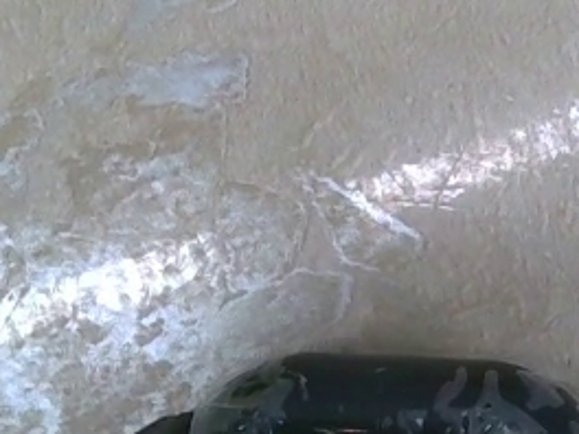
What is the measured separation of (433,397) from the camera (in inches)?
5.01

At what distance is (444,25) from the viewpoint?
0.15m

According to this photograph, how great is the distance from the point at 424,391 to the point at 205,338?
44mm

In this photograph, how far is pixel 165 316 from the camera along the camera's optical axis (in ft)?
0.51

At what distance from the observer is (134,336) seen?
15.7 cm

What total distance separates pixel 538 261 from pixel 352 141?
0.04 metres

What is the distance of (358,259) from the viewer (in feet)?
0.50

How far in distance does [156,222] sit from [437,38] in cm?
5.9

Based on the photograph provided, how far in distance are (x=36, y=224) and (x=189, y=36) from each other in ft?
0.14

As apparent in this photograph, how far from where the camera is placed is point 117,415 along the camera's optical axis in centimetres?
15.7

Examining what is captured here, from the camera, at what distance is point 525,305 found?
146 millimetres

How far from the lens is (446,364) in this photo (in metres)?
0.14

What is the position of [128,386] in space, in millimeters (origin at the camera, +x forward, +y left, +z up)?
(157, 28, -30)

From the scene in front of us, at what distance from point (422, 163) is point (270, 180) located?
0.088ft

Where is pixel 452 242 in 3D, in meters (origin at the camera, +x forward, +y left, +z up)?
(0.149, -0.029, -0.004)

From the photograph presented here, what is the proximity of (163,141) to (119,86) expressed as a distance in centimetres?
1.2

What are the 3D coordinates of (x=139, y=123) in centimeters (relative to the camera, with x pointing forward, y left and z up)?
(15.9, 2.6, 1.6)

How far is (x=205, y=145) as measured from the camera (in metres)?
0.16
